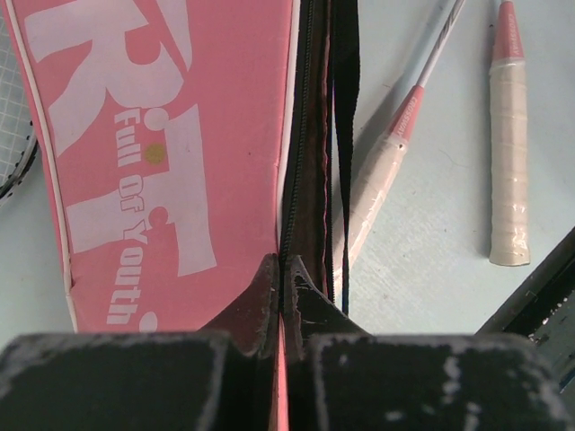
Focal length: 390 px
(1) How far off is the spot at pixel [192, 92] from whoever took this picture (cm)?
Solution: 18.9 cm
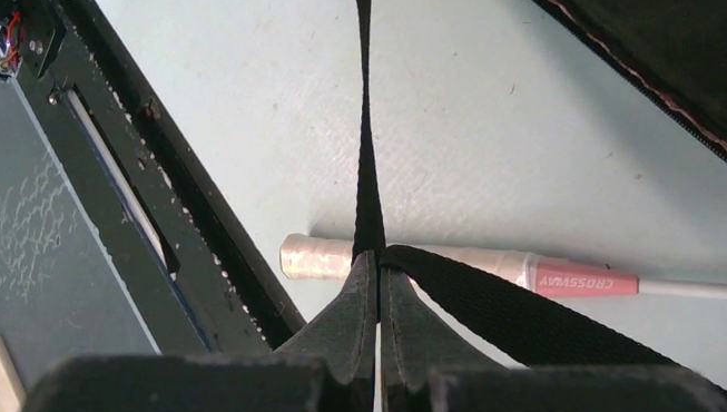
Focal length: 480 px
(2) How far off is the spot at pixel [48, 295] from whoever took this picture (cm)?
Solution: 55.1 cm
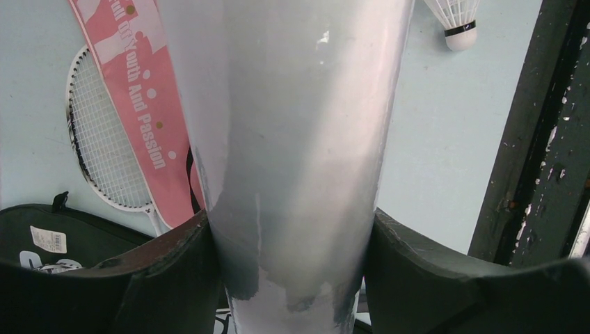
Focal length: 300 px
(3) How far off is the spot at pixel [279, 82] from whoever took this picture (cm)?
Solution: 6.5 cm
